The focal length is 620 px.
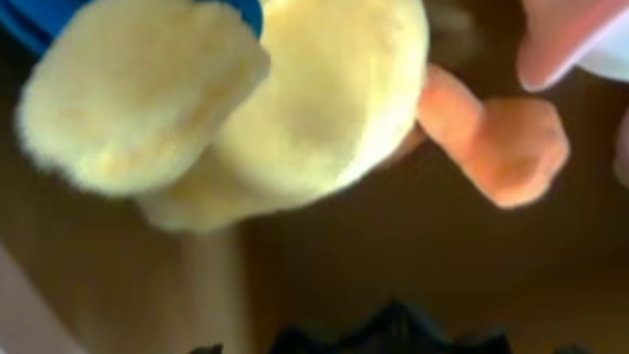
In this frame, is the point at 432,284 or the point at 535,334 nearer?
the point at 535,334

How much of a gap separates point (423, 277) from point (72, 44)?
0.150 meters

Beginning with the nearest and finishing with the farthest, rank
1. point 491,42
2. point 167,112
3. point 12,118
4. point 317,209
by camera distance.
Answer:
1. point 167,112
2. point 12,118
3. point 491,42
4. point 317,209

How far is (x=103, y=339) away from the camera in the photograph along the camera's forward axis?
117mm

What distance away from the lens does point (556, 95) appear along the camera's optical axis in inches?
6.84

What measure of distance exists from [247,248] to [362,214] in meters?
0.038

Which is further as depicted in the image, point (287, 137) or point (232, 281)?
point (232, 281)

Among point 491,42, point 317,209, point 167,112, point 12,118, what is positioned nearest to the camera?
point 167,112

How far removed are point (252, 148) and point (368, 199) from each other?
8.4 centimetres

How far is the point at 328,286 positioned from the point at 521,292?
2.56 inches

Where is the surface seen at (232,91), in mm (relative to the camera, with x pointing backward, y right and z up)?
(-78, -10, 11)

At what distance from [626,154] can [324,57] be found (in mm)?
96

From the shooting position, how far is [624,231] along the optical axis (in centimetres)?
18.8

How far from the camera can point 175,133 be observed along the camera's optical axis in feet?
0.248

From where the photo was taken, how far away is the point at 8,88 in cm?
11.6

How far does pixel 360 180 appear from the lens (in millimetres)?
193

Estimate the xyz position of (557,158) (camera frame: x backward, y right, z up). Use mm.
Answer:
(-136, 56, 4)

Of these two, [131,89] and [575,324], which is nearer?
[131,89]

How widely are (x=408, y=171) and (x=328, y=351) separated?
112 millimetres

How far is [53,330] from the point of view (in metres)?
0.107

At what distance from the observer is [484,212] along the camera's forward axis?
0.192 meters

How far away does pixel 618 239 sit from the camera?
7.46 inches

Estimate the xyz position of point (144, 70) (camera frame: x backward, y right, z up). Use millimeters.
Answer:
(-76, -20, 13)
